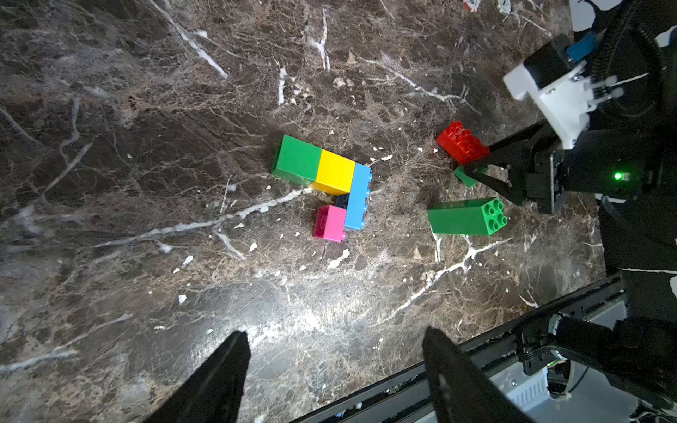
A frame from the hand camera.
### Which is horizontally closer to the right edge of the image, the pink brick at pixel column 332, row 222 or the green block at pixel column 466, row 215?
The green block

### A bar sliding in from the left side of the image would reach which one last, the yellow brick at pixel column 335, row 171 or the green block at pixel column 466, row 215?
The green block

